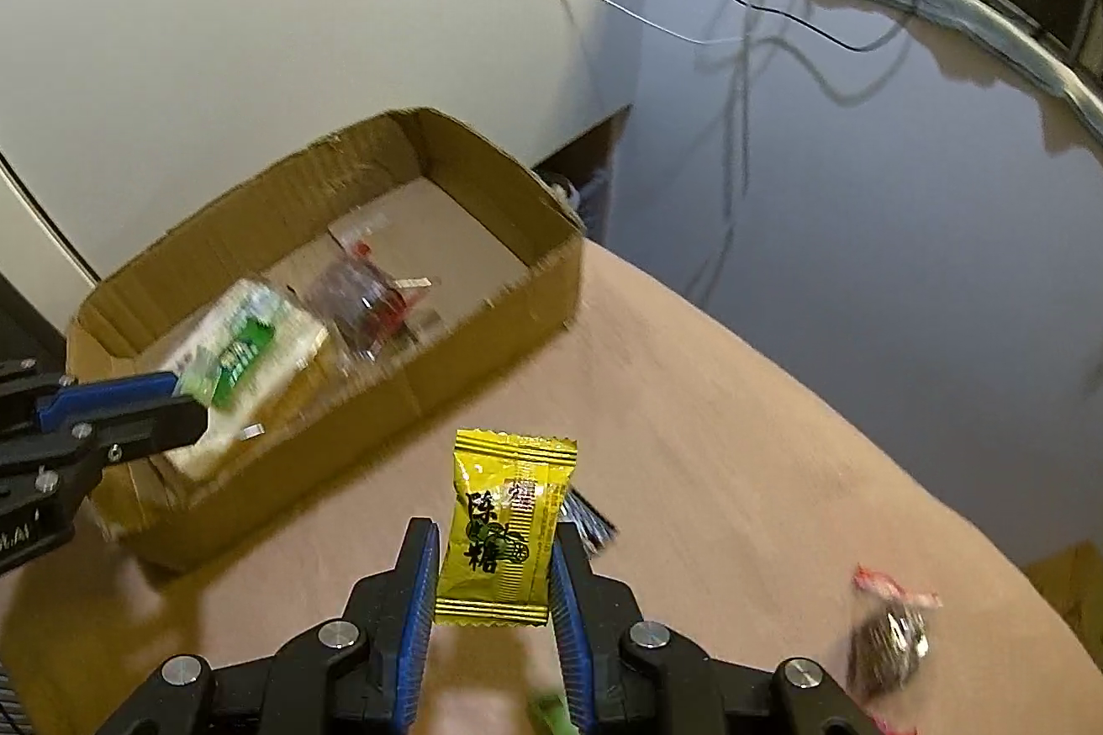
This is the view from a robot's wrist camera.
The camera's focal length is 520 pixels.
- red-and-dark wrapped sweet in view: Yes
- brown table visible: Yes
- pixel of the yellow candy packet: x=503, y=525
